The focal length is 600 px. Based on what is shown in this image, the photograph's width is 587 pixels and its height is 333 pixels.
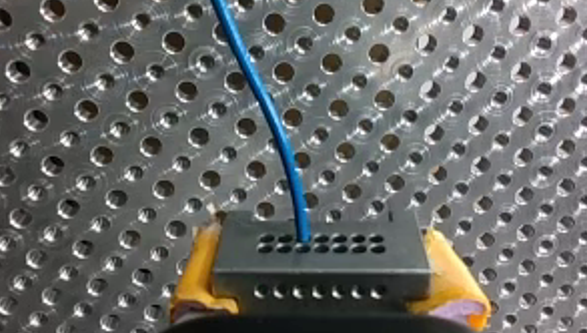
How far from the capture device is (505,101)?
10.29 inches

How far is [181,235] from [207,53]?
83 mm

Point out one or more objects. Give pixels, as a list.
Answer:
- connector [321, 257]

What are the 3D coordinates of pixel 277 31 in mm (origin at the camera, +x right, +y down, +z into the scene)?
(-6, -55, 245)

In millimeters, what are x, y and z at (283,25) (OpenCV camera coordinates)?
(-4, -57, 244)

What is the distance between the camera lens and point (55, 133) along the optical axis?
247 millimetres

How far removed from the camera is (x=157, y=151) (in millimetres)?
258

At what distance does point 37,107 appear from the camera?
242 millimetres

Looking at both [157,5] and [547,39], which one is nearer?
[157,5]

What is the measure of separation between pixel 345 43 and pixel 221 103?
57 mm

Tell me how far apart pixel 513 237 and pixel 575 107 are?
6.8 cm

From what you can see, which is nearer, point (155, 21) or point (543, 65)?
point (155, 21)

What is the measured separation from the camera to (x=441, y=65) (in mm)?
252

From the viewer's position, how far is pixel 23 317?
0.914 feet

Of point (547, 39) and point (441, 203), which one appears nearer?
point (547, 39)

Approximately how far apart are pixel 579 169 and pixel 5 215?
0.26 meters

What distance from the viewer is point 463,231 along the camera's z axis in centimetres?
28.7

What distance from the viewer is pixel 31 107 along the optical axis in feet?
0.79
